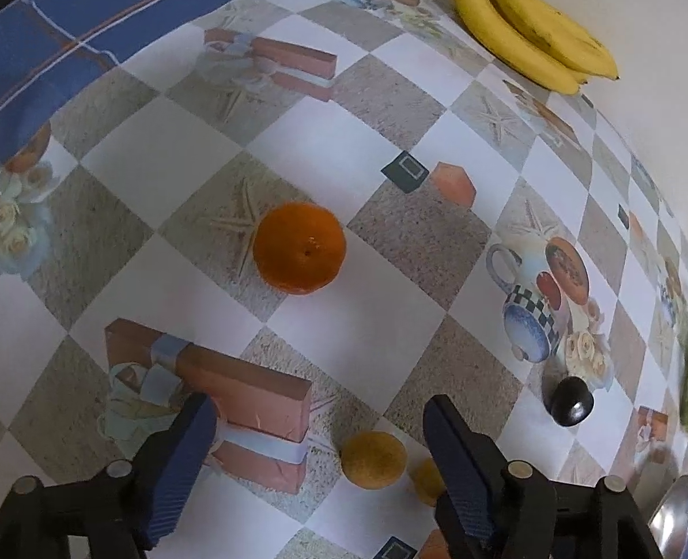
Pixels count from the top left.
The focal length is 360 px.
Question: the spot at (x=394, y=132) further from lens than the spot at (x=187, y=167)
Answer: yes

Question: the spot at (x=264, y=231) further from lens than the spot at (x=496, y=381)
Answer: no

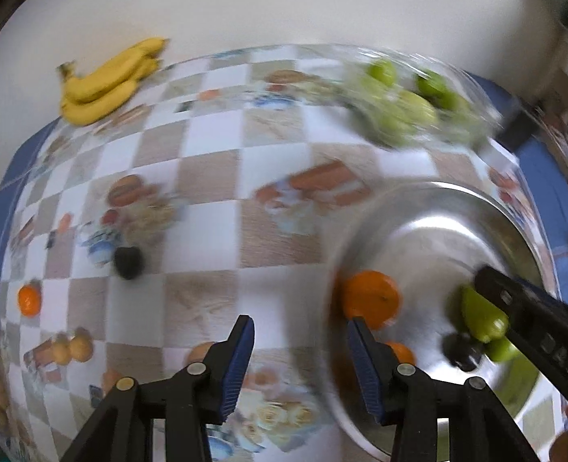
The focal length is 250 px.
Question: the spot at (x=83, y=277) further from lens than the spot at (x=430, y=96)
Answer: no

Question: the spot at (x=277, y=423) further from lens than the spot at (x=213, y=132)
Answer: no

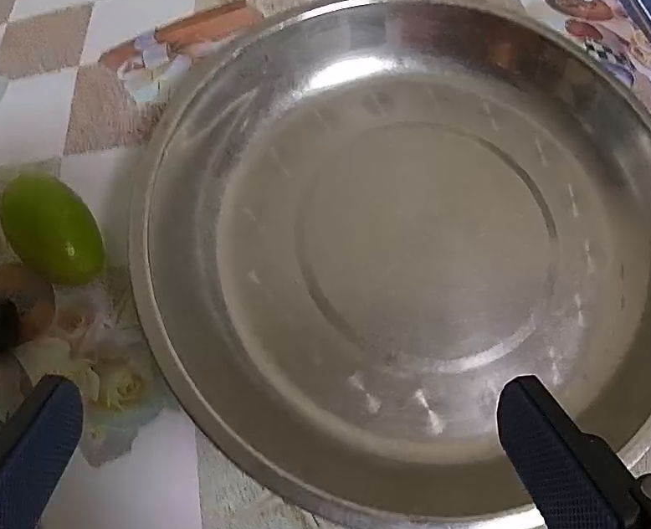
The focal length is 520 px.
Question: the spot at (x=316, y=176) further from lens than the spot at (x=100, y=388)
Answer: yes

